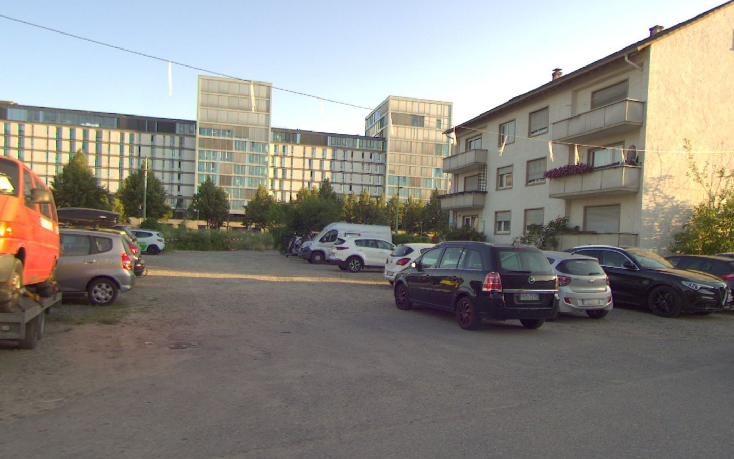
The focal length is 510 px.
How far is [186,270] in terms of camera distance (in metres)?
17.5

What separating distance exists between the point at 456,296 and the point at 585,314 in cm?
397

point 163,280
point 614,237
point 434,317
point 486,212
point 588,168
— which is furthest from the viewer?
point 486,212

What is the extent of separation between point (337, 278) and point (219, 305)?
7180 millimetres

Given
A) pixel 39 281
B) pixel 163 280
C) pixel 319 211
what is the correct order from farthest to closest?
pixel 319 211 > pixel 163 280 > pixel 39 281

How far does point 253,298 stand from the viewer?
459 inches

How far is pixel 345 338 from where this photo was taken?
7.95 meters

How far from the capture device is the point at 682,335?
9.68 meters

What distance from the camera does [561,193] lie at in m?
27.0

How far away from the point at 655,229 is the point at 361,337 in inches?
778

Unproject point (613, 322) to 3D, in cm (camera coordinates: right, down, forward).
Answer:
(526, 192, 1103)

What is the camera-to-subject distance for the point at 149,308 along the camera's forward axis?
10.1 metres

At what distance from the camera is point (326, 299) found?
12.2 m

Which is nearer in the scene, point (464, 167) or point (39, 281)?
point (39, 281)

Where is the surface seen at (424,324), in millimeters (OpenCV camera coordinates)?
(1062, 1698, 9408)

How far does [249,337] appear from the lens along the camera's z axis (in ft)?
25.4

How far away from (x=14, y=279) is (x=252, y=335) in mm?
3282

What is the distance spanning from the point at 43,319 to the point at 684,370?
977cm

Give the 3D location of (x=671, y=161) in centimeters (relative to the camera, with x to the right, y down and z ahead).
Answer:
(1342, -284, 2321)

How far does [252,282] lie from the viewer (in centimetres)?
1483

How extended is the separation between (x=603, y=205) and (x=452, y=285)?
18.2 metres

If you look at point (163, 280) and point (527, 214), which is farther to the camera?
point (527, 214)

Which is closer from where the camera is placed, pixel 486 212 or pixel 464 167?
pixel 486 212
